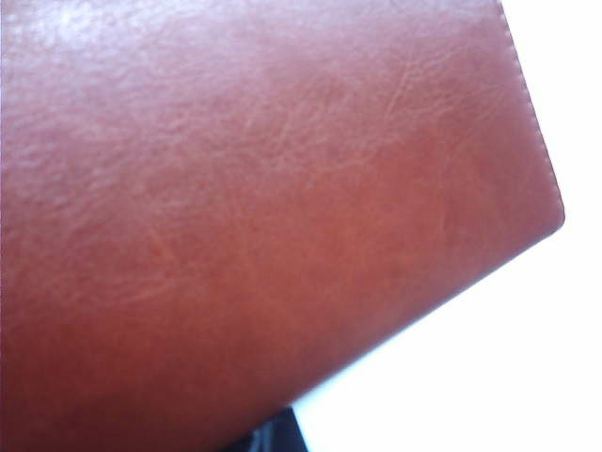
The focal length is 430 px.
Q1. Does the surface at [324, 333] appear closer to the camera than the surface at [7, 115] in this picture?
1: Yes
2: No
A1. 2

Q2. The surface at [443, 103] or the surface at [325, 397]: which one is nearer the camera?
1: the surface at [325, 397]
2: the surface at [443, 103]
A2. 2

Q3. What's the distance to the surface at [119, 213] from the camera position?
1: 28.3 centimetres
2: 14.1 centimetres
3: 3.5 centimetres
4: 7.0 centimetres
A3. 4

Q4. Could you tell me how far apart the surface at [379, 427] and the surface at [139, 246] really are?
1: 10.6 centimetres
2: 6.9 centimetres
3: 16.2 centimetres
4: 4.5 centimetres
A4. 1

Q5. Can you tell how far the surface at [379, 427] is from the camera?
1: 51.8 centimetres
2: 14.0 centimetres
3: 27.0 centimetres
A5. 2

